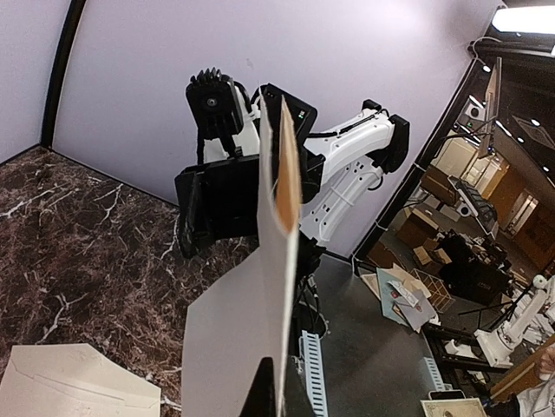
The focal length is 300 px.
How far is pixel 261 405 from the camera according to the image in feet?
0.208

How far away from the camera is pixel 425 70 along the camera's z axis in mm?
616

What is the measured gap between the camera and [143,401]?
316mm

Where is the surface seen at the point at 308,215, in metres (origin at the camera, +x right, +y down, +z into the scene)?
(0.074, 0.012, 0.574)

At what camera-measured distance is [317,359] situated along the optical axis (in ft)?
1.689

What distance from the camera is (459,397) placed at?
0.533m

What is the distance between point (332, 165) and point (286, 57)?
36.2 centimetres

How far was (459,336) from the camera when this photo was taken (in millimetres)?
748

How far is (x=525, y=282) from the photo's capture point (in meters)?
3.023

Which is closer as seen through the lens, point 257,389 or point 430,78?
point 257,389

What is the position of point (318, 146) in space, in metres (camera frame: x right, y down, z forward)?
(0.070, -0.091, 0.420)

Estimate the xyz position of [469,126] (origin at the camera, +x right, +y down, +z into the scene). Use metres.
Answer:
(0.532, -0.222, 0.651)

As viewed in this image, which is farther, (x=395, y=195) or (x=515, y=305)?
(x=515, y=305)

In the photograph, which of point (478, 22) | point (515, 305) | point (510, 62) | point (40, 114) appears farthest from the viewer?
point (515, 305)

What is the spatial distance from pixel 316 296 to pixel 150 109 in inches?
24.07

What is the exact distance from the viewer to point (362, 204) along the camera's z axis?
80.8 cm

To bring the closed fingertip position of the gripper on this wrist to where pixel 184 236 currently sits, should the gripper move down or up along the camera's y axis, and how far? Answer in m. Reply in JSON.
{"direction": "up", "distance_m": 0.035}

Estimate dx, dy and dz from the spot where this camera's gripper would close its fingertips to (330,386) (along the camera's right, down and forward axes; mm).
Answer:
(108, 267, 379)

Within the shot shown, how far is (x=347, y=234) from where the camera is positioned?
0.857m

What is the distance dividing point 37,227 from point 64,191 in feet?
0.466

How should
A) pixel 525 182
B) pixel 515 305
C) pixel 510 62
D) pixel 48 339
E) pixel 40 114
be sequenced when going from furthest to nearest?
pixel 525 182 → pixel 515 305 → pixel 40 114 → pixel 510 62 → pixel 48 339

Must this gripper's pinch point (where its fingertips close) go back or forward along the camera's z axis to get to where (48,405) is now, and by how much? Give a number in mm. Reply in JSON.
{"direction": "forward", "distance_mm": 148}

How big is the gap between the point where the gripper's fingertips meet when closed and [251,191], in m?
0.187

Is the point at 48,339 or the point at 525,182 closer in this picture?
the point at 48,339

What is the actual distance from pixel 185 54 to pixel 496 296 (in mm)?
4187

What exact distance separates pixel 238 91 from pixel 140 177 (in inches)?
25.43

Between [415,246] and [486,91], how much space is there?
10.004ft
